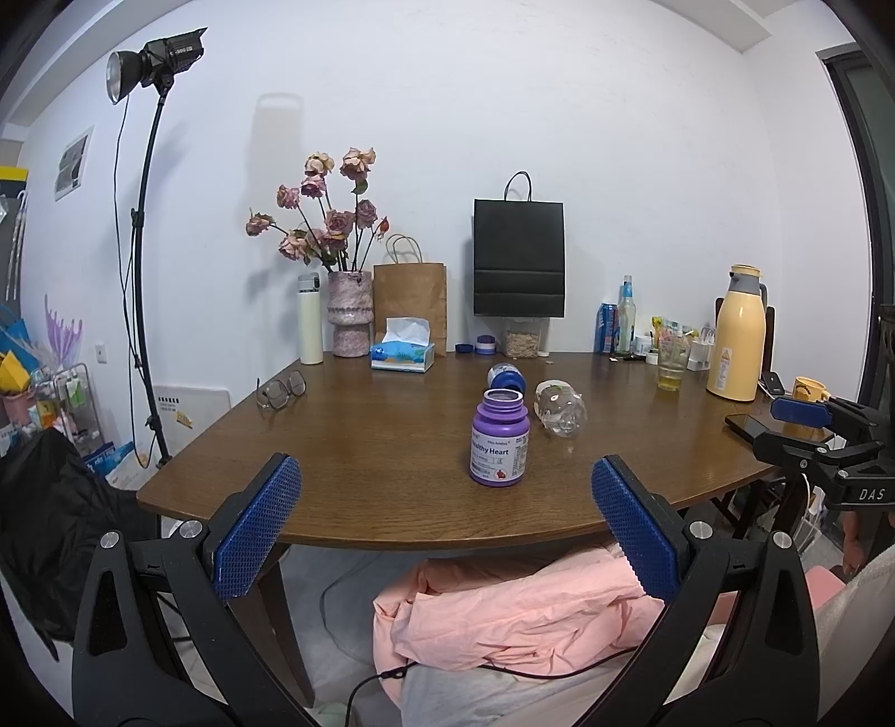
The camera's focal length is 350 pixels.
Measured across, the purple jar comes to 5.9 cm.
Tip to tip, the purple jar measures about 10.6 cm.
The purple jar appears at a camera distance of 34.5 cm.
